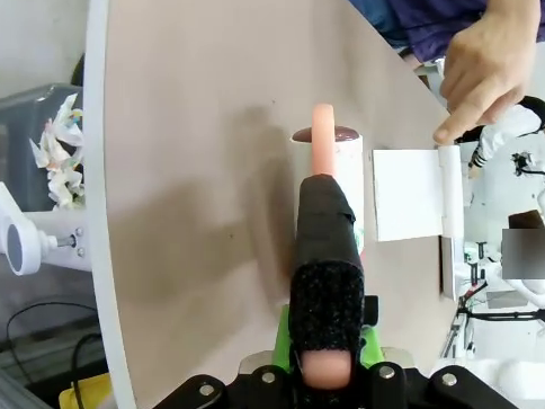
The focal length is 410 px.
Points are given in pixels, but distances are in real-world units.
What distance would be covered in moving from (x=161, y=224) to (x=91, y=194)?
0.04 m

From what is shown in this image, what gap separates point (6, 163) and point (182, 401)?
2.254 feet

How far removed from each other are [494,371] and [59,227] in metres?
1.13

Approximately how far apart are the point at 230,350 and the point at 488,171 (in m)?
3.78

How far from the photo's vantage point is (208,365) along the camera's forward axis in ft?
0.66

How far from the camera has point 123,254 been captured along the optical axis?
160mm

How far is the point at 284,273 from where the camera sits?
0.27 m

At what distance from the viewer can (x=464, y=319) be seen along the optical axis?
2.42 meters

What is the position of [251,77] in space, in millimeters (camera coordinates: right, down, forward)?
(-13, -78, 244)

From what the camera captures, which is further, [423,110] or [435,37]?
[423,110]

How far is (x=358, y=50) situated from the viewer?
1.403ft

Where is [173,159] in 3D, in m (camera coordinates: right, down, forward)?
(-0.046, -0.021, 0.187)

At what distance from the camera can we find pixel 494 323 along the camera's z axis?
3414mm

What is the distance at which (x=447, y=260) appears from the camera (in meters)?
0.82

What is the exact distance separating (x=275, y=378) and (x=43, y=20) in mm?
1150

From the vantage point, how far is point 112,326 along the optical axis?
157mm

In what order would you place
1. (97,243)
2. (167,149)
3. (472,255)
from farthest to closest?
(472,255)
(167,149)
(97,243)

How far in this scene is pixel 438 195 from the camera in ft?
1.48

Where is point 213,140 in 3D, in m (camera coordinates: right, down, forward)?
(-0.031, -0.034, 0.212)

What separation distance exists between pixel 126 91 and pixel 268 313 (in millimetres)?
157

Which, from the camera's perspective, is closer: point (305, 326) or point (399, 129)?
point (305, 326)

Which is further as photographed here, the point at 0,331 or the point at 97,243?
the point at 0,331

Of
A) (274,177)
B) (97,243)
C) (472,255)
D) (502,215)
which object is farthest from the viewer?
(502,215)
